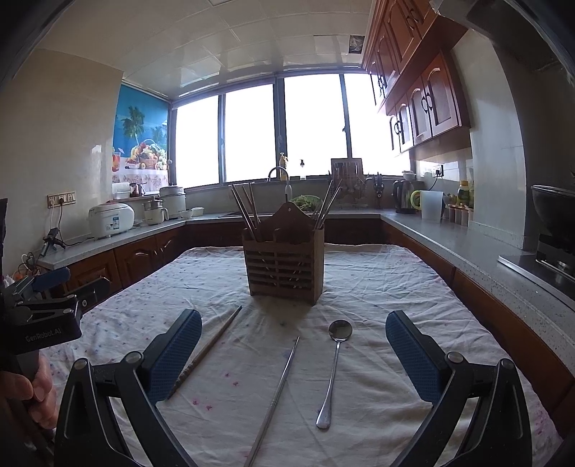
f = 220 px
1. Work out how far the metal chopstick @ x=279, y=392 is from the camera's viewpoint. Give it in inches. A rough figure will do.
8 inches
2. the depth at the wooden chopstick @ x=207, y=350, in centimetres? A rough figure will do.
27 centimetres
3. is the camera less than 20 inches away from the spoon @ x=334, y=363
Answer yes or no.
Yes
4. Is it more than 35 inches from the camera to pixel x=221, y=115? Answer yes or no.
Yes
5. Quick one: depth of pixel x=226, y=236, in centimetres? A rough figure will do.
156 centimetres
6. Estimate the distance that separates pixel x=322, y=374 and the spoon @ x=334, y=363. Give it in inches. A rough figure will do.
1 inch
